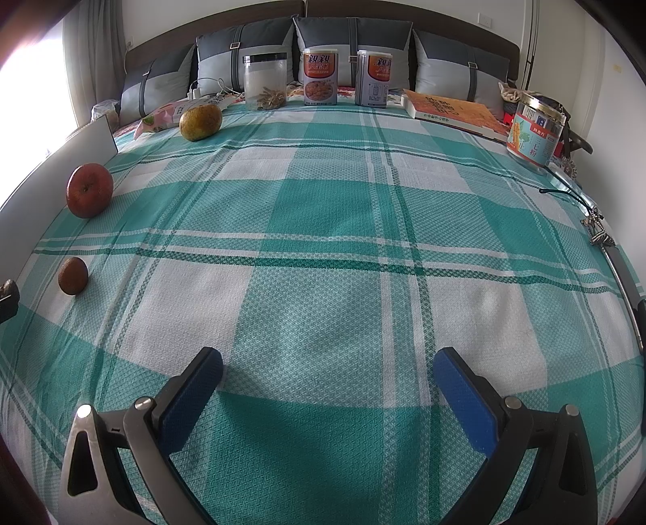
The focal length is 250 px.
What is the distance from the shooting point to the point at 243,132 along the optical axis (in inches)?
11.63

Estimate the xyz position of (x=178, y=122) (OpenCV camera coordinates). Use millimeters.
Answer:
(-292, -305, 352)

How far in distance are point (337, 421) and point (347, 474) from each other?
2.4 cm

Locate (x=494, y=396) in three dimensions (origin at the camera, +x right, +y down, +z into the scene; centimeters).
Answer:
(5.6, 4.0, 6.3)

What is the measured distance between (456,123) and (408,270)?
1.242 feet

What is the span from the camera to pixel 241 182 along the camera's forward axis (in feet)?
0.666

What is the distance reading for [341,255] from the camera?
0.149 metres

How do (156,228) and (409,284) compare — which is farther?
(156,228)

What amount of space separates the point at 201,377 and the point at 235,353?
0.029 m

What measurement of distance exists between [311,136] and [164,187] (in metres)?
0.184

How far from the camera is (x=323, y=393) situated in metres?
0.100

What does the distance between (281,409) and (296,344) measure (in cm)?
3.3

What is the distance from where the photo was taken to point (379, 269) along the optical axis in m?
0.143

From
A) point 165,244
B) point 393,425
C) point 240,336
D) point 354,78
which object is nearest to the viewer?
point 393,425

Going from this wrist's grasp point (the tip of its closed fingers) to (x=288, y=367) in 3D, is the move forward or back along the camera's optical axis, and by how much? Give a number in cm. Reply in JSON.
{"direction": "back", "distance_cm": 2.2}

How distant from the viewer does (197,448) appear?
0.080m

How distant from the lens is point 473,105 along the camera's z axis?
38.4 cm

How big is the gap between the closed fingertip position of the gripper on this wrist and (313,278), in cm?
3.8

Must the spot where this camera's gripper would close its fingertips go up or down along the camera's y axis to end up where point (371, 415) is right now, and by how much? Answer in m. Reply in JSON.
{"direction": "down", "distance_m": 0.022}

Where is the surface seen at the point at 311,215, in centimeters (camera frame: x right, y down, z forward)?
(-1.1, -4.5, 17.5)

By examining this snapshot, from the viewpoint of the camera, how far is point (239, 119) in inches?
13.57

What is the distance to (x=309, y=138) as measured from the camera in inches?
10.60

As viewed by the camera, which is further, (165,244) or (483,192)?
(483,192)

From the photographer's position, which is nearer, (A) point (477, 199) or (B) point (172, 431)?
(B) point (172, 431)

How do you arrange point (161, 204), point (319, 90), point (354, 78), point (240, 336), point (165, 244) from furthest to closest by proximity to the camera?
point (354, 78) > point (319, 90) > point (161, 204) > point (165, 244) > point (240, 336)

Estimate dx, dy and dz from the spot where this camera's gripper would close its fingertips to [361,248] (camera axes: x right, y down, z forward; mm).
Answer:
(20, -54, 24)

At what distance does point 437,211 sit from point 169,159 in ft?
1.074
